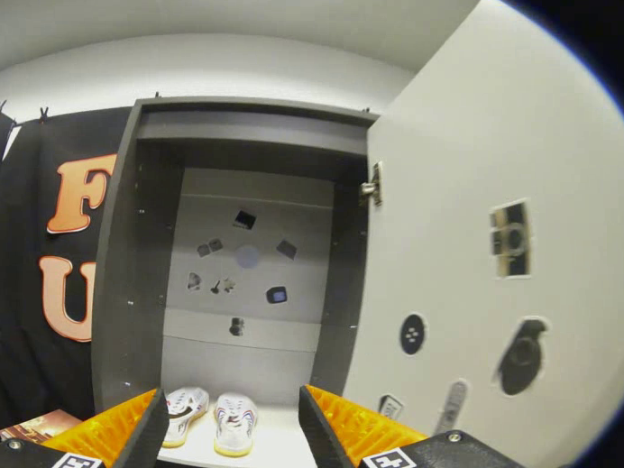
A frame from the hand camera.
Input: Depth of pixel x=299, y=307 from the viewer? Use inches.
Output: 24.9in
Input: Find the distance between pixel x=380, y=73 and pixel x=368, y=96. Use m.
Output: 0.243m
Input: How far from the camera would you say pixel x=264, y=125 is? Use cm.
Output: 43.6cm
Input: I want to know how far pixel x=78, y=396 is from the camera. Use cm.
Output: 59.1cm
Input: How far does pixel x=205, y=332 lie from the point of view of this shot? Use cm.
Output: 57.6cm
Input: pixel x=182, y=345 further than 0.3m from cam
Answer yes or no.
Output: Yes
